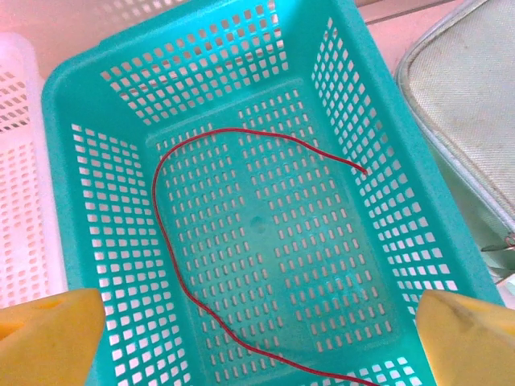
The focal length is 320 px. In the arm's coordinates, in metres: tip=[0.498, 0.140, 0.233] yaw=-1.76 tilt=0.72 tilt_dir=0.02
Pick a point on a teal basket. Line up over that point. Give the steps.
Teal basket: pixel (315, 256)
Where the gripper would land: (298, 281)
Offset right in the image ≈ 0.016 m
Offset up in the image ≈ 0.022 m
Image right, in the arm's axes = (cos(yaw), sin(yaw)) = (cos(-1.76), sin(-1.76)) = (-0.188, -0.982)
Image up, in the arm's axes = (-sin(yaw), cos(yaw)) = (0.982, -0.188)
Move = offset right * image right + offset up * image up = 0.016 * (-0.188, -0.982) + 0.022 * (0.982, -0.188) = (0.019, -0.020) m
New position = tip + move = (0.498, 0.140) + (0.019, -0.020) = (0.517, 0.120) m
Distance to move = sqrt(0.019^2 + (-0.020)^2) = 0.028 m
Lined up before moving (within 0.02 m)? 0.028 >= 0.02, so no
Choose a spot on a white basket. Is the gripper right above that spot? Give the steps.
White basket: pixel (30, 256)
Where the gripper would land: (298, 281)
Offset right in the image ≈ -0.295 m
Offset up in the image ≈ 0.022 m
Image right, in the arm's axes = (cos(yaw), sin(yaw)) = (cos(-1.76), sin(-1.76)) = (-0.188, -0.982)
Image up, in the arm's axes = (-sin(yaw), cos(yaw)) = (0.982, -0.188)
Move = offset right * image right + offset up * image up = -0.295 * (-0.188, -0.982) + 0.022 * (0.982, -0.188) = (0.077, 0.286) m
New position = tip + move = (0.498, 0.140) + (0.077, 0.286) = (0.575, 0.426) m
Distance to move = sqrt(0.077^2 + 0.286^2) = 0.296 m
Lined up (within 0.02 m)? 0.296 >= 0.02, so no
